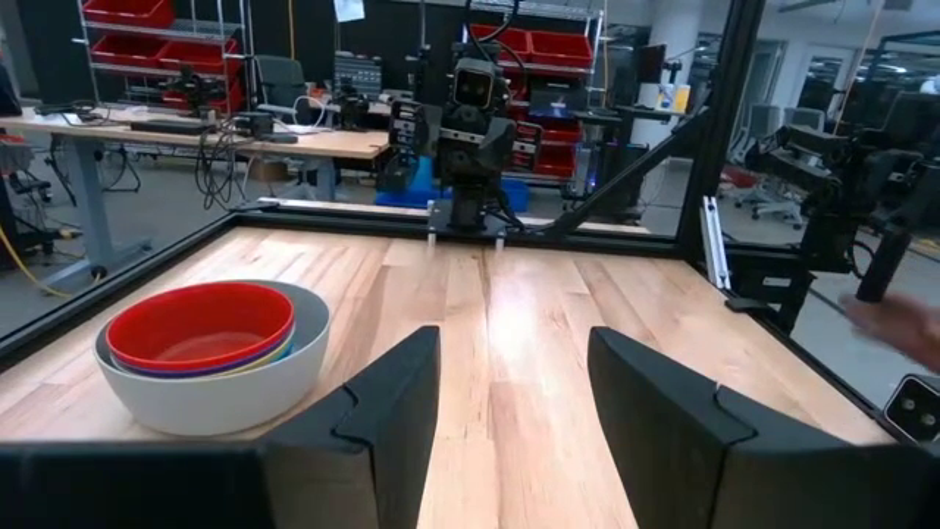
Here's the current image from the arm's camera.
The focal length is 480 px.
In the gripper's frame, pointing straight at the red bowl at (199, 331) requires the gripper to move down.
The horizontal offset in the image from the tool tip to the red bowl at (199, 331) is 23.5 cm left.
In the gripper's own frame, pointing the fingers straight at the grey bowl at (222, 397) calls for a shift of 17.1 cm left and 12.4 cm down.
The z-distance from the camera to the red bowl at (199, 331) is 38.5 cm.
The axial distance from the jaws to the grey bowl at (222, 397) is 15.8 cm.
